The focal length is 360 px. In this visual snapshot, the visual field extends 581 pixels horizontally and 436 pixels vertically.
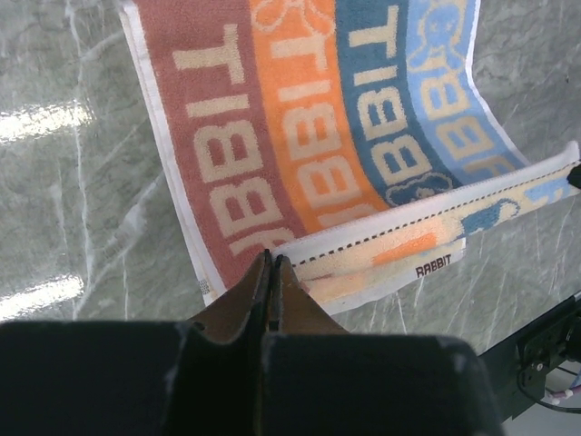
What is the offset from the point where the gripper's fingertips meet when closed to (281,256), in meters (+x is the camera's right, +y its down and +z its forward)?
(0.003, -0.003, -0.009)

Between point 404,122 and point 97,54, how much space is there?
215 mm

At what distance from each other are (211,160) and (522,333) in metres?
0.431

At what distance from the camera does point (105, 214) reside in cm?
21.3

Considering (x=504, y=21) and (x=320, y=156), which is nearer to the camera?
(x=320, y=156)

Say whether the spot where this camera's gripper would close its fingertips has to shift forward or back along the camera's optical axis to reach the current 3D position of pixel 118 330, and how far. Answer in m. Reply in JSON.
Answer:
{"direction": "back", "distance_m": 0.116}

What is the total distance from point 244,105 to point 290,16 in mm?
65

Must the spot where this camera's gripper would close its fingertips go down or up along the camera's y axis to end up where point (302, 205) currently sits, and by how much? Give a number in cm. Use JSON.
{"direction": "up", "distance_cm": 2.8}

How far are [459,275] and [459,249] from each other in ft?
0.111

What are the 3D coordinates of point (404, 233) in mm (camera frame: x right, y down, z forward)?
(57, 7, 175)

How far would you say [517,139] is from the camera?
14.19 inches

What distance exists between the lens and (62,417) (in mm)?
29

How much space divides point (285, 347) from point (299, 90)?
23.0 cm

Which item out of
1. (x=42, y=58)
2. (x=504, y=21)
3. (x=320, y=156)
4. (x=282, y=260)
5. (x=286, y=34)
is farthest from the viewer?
(x=504, y=21)

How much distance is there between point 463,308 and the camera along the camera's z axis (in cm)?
37.4

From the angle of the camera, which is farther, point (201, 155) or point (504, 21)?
point (504, 21)

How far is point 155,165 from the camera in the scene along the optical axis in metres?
0.220

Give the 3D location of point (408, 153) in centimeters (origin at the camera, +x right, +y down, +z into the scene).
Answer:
(9.3, -5.1, 27.4)

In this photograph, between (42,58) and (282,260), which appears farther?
(42,58)

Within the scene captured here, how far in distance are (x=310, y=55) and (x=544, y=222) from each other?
1.138 feet

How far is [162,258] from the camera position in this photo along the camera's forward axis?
0.762ft

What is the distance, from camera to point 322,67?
244 millimetres

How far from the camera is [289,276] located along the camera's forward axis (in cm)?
11.5

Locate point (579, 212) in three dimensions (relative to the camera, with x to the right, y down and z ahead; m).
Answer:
(0.361, -0.010, 0.436)

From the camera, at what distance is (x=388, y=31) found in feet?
0.852

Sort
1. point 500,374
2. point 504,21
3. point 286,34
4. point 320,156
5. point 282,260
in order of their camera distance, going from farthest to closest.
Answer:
point 500,374
point 504,21
point 320,156
point 286,34
point 282,260

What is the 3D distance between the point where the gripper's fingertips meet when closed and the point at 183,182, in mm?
104
